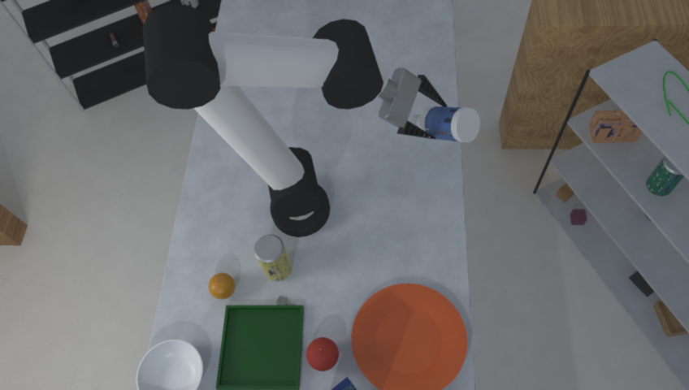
**Question:** How distant is the can @ <273, 257> from the plate @ <409, 339> (feet)?
**Answer:** The estimated distance from the can @ <273, 257> to the plate @ <409, 339> is 1.1 feet.

**Question:** what depth is the spot at pixel <364, 297> at
Use feet.
**Answer:** From the viewpoint of this photo, the spot at pixel <364, 297> is 4.2 feet away.

**Question:** please estimate depth for the bottle @ <449, 123>
Use feet.
**Answer:** From where the picture was taken, the bottle @ <449, 123> is about 3.8 feet away.

**Question:** Taking the can @ <273, 257> as the reference, how far behind it is the spot at pixel <413, 164> in depth (feet)?
**Answer:** Along the optical axis, the spot at pixel <413, 164> is offset behind the can @ <273, 257> by 0.7 feet.

**Question:** What's the z-distance of the tray @ <261, 348> from the camera (feet)?
**Answer:** Relative to the camera, the tray @ <261, 348> sits at a depth of 4.1 feet.

**Question:** Camera-to-plate @ <409, 339> range (feet)?
**Answer:** From the viewpoint of this photo, the plate @ <409, 339> is 4.1 feet away.

**Question:** distance from the bottle @ <449, 123> to the spot at pixel <685, 371> (feet)?
**Answer:** From the bottle @ <449, 123> to the spot at pixel <685, 371> it is 4.0 feet.

**Question:** What's the camera depth reading for the spot at pixel <364, 365> (feet)?
**Answer:** The camera depth at the spot at pixel <364, 365> is 4.0 feet.

